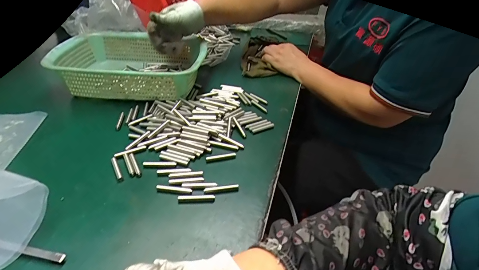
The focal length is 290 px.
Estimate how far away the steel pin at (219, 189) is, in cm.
39.1
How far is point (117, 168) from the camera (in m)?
0.410
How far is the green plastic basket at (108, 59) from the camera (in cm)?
60.6
